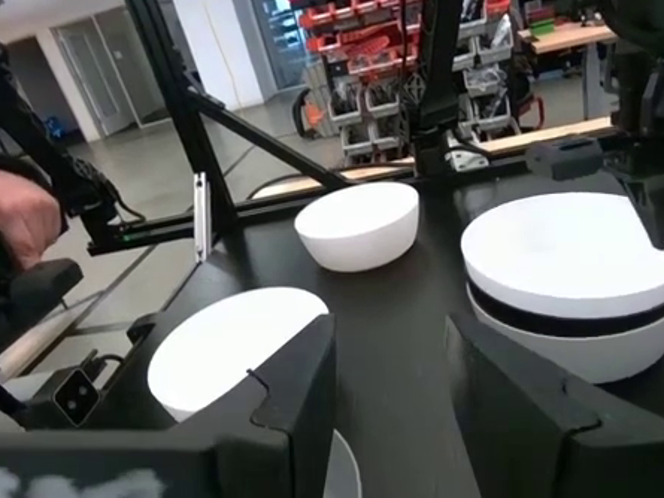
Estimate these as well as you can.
Depth ordering question: pixel (38, 67) in front of pixel (540, 9) relative to the camera? (yes/no) no
Could you tell me how far apart pixel (106, 386) and pixel (38, 67) really are? (in m) Just the number. 5.43
Pick the nearer of pixel (106, 386) and pixel (464, 91). pixel (106, 386)
Camera-to-pixel (275, 380) range? (in m) Just the number. 0.07
Find the depth of pixel (427, 263). (in m) Just the number. 0.56
Along the viewing direction, how far away is pixel (548, 90)? (in m) Just the number. 3.50
Taking depth into account, what's the distance between pixel (464, 91) and pixel (540, 9)? (in m) Just the number. 0.70
